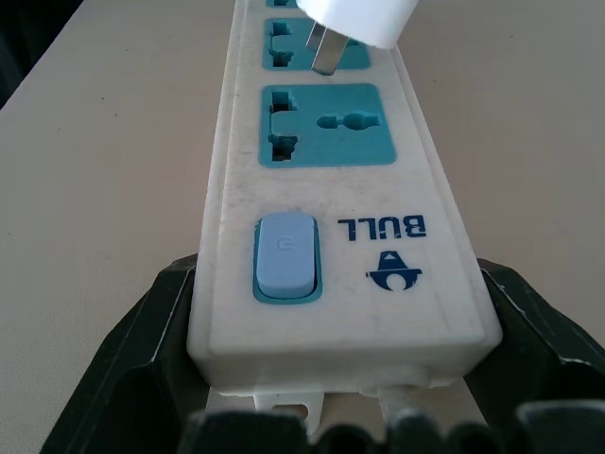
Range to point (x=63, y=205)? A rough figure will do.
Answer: Maybe 13 centimeters.
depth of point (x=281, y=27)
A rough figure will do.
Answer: Roughly 13 centimeters from the viewpoint.
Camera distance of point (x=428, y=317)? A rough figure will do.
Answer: Close to 7 centimeters.
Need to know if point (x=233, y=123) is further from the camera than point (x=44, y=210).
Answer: No.
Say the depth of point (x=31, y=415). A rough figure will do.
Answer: It's 9 centimeters away.
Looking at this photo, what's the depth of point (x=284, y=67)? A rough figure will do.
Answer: Roughly 11 centimeters from the viewpoint.
